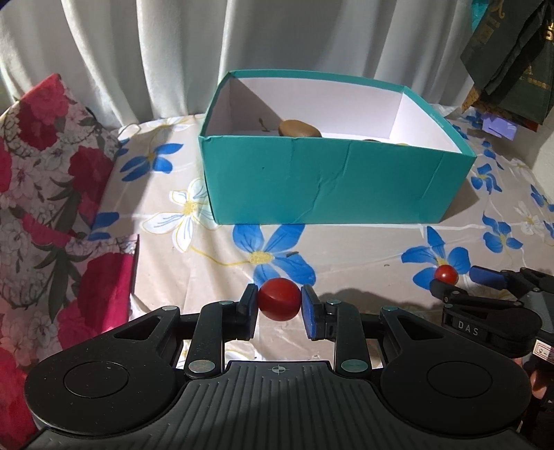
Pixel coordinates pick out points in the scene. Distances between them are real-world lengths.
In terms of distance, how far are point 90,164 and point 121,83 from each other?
7.96 inches

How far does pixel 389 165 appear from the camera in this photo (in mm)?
220

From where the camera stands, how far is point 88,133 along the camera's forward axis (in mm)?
296

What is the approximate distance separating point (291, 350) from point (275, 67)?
47.0 centimetres

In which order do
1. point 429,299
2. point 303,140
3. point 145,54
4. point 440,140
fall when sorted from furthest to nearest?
point 145,54 > point 440,140 > point 429,299 > point 303,140

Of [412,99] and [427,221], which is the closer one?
[427,221]

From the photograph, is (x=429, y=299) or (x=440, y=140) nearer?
(x=429, y=299)

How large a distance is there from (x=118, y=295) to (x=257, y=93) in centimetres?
33.1

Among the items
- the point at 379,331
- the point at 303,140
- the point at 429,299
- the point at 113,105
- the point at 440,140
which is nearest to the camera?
the point at 379,331

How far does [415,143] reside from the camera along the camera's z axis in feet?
1.125

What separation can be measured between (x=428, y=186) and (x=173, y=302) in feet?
0.929

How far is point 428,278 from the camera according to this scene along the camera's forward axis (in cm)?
24.3

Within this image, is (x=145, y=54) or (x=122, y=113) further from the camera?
(x=122, y=113)

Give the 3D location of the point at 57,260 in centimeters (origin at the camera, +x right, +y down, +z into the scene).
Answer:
(-25.0, 3.7, 21.4)

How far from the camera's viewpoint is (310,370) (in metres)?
0.060

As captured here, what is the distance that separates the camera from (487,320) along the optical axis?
128 mm

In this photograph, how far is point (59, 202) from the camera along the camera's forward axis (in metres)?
0.234

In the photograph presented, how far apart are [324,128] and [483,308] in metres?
0.359

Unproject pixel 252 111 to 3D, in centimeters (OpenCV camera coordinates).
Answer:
(-3.9, -18.5, 38.1)

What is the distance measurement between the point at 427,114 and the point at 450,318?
0.930 feet

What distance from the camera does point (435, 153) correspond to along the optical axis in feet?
0.684

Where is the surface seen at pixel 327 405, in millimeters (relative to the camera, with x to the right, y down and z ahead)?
(11, 40, 47)

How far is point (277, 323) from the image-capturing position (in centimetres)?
21.2
